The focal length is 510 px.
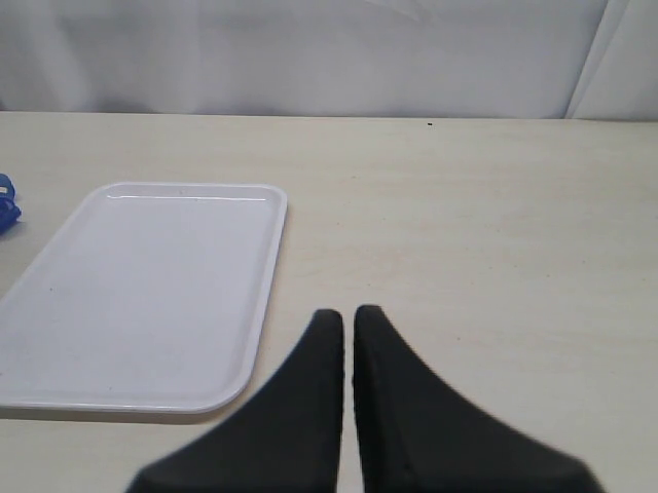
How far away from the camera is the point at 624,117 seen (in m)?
0.659

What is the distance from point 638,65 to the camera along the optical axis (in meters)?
0.609

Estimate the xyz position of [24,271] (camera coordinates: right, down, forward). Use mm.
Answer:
(-258, 38, 434)

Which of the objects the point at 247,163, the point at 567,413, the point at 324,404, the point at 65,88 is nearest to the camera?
the point at 324,404

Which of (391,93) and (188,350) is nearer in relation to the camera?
(188,350)

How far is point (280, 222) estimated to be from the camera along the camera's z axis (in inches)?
18.69

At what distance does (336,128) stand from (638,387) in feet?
1.458

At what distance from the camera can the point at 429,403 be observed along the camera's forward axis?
74mm

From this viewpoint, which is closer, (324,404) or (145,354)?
(324,404)

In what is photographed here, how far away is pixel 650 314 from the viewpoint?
38.8cm

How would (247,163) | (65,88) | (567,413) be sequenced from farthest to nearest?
(65,88)
(247,163)
(567,413)

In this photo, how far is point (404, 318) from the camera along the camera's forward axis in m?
0.384

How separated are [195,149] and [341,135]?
0.182m

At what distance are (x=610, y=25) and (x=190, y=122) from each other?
522mm

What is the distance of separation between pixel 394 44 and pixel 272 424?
0.615 meters

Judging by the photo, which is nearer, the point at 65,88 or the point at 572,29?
the point at 572,29

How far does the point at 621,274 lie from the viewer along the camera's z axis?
425 mm

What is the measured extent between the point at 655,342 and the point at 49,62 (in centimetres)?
76.0

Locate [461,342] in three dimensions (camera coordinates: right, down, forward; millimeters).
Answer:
(96, 84, 366)

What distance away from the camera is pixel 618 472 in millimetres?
289

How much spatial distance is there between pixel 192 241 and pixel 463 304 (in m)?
0.242

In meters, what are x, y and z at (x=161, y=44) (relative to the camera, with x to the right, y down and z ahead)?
(-0.214, -0.234, 0.658)

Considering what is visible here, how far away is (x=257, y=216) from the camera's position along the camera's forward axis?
494 mm
